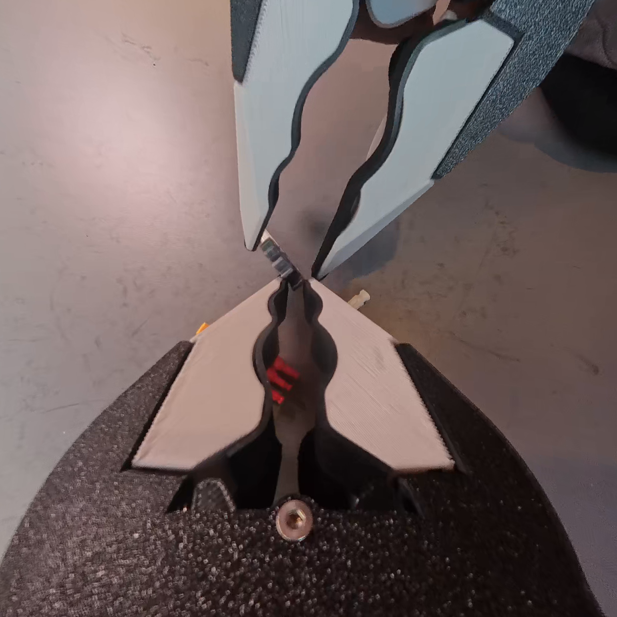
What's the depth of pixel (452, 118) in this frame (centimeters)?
Roughly 10.8 cm.
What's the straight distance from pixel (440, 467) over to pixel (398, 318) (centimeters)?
They're about 10.7 cm apart.
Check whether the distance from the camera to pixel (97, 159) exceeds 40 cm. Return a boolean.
false
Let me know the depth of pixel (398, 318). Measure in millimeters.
Pixel (398, 318) sits about 166 mm away.
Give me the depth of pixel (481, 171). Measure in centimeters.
Approximately 19.9 cm.
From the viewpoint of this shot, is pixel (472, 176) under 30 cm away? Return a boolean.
true
